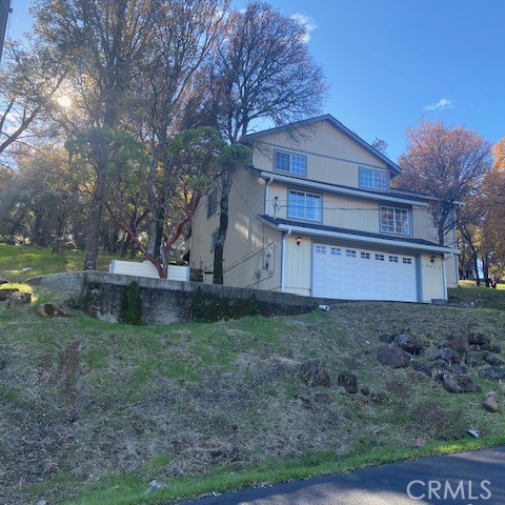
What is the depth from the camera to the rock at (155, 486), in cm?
696.9
